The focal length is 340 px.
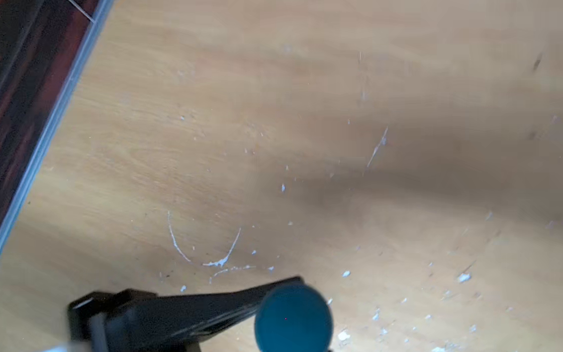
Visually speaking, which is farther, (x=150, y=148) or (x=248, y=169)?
(x=150, y=148)

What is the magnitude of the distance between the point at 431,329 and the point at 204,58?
394mm

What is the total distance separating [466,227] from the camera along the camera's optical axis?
0.296 meters

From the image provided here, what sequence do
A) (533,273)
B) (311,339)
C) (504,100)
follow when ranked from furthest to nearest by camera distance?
(504,100) → (533,273) → (311,339)

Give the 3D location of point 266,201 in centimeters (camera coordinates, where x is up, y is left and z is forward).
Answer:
(-2.6, 1.4, 36.6)

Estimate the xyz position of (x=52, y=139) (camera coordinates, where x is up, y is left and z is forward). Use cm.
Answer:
(4.6, 32.4, 50.1)

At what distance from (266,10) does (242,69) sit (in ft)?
0.269

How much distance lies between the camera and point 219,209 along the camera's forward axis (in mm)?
381

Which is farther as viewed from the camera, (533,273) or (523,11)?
(523,11)

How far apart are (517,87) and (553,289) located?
0.176m

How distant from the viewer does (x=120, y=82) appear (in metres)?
0.492

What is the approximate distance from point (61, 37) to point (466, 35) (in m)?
0.589

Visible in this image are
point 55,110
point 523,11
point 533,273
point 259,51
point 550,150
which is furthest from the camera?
point 55,110

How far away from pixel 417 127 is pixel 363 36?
4.87 inches

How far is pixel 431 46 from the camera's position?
1.185 ft

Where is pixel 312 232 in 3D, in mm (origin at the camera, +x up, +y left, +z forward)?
(-54, -33, 340)

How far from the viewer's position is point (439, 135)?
0.329 meters

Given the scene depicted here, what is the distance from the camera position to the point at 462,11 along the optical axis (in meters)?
0.362

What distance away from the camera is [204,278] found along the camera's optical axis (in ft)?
1.186

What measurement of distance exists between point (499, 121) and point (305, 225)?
8.18 inches

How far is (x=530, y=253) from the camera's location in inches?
10.79

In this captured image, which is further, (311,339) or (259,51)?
(259,51)

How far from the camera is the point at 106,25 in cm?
53.7
